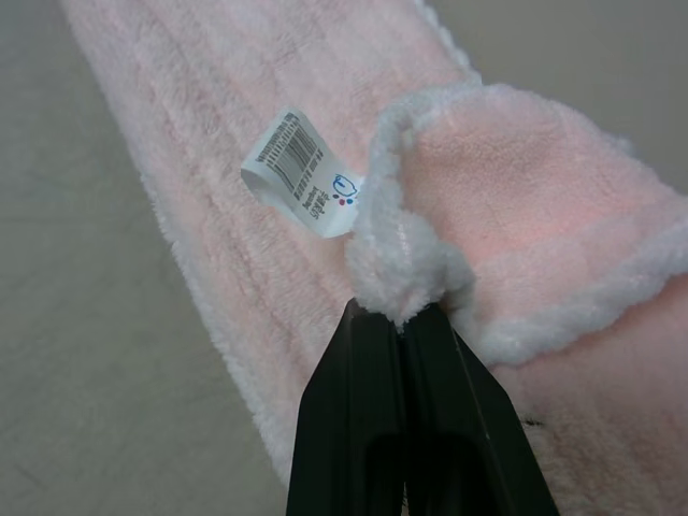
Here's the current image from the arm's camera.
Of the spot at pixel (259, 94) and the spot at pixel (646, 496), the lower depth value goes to the spot at pixel (646, 496).
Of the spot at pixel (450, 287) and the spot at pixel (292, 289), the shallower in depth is the spot at pixel (450, 287).
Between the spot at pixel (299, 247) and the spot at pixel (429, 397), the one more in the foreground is the spot at pixel (429, 397).
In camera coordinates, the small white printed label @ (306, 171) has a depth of 10 centimeters.
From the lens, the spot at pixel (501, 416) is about 6 centimeters away.
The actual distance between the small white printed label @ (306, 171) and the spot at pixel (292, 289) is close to 3 centimeters.
